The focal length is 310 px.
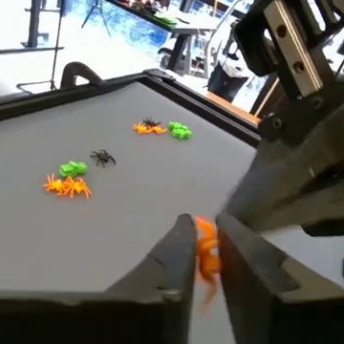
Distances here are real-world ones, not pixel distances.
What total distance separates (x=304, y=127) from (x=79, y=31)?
3.752 meters

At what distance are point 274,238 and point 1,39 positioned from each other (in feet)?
9.632

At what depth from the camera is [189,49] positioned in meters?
2.339

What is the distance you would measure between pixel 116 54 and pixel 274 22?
3.358 metres

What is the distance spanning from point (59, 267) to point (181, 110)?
439 mm

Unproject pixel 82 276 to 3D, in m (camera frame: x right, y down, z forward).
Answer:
(-0.078, 0.092, 0.268)

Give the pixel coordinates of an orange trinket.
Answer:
(205, 250)

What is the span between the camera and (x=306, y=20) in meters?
0.158

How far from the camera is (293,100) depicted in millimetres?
172

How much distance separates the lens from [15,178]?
33.1 centimetres

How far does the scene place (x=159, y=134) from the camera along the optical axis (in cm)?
52.0

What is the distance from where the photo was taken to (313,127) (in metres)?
0.145

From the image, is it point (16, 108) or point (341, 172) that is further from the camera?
point (16, 108)

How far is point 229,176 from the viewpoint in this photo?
19.39 inches

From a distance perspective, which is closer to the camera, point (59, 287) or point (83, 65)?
point (59, 287)

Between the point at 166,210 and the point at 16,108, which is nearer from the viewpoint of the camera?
the point at 166,210

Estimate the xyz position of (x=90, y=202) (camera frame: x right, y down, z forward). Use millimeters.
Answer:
(-91, 33, 342)

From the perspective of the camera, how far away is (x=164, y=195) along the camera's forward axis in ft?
1.307
